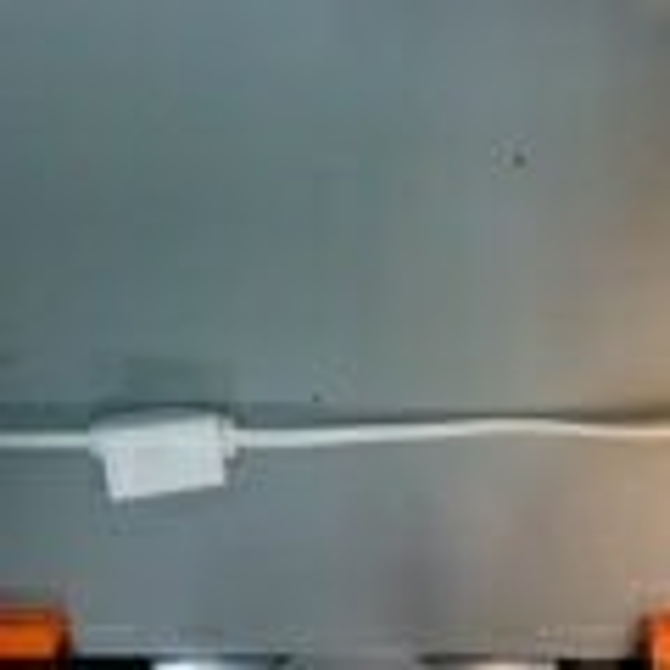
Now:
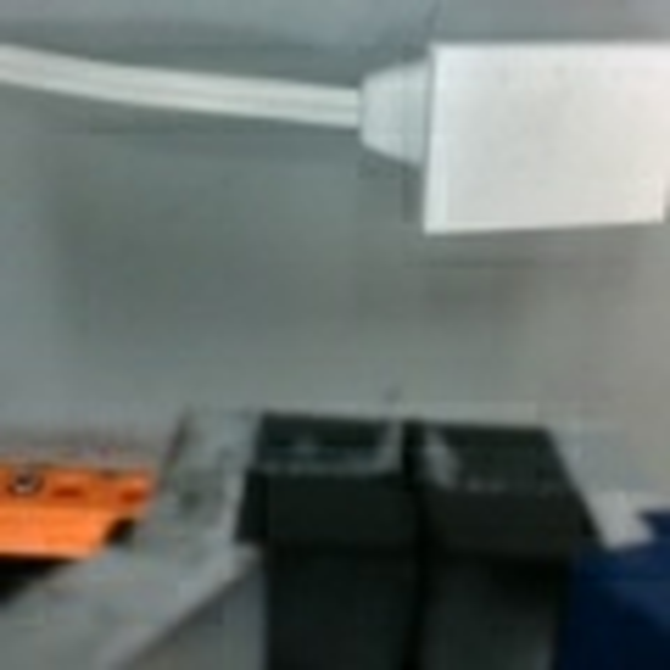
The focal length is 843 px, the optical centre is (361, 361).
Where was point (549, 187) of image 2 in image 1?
[162, 475]
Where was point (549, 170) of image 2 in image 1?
[160, 469]
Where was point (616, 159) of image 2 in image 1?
[189, 462]
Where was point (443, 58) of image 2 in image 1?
[104, 432]
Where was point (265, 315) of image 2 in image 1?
[64, 525]
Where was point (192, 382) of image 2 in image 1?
[31, 561]
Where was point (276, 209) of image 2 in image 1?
[61, 477]
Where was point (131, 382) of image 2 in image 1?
out of view
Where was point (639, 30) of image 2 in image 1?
[210, 396]
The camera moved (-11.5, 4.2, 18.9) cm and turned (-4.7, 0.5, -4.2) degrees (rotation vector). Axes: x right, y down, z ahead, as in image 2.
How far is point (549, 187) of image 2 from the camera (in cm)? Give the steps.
Same point in image 1: (162, 475)
Lens distortion: small
Corrected for the turn = (162, 475) rotated by (4.7, -0.5, 4.2) degrees = (150, 390)
Disparity in x = 150 − 549 = -399 px
Pixels from centre = 150 − 361 = -211 px
Depth = (focal length × move right − pixels from centre × move ahead) ÷ disparity = (843 × (-11.5) − (-211) × 18.9) ÷ (-399) = (-9694.5 − (-3987.9)) ÷ (-399) = -5706.6 ÷ (-399) = 14.3 cm
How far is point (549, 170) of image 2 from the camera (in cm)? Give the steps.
Same point in image 1: (160, 469)
Lens distortion: small
Corrected for the turn = (160, 469) rotated by (4.7, -0.5, 4.2) degrees = (149, 384)
Disparity in x = 149 − 549 = -400 px
Pixels from centre = 149 − 361 = -212 px
Depth = (focal length × move right − pixels from centre × move ahead) ÷ disparity = (843 × (-11.5) − (-212) × 18.9) ÷ (-400) = (-9694.5 − (-4006.8)) ÷ (-400) = -5687.7 ÷ (-400) = 14.2 cm
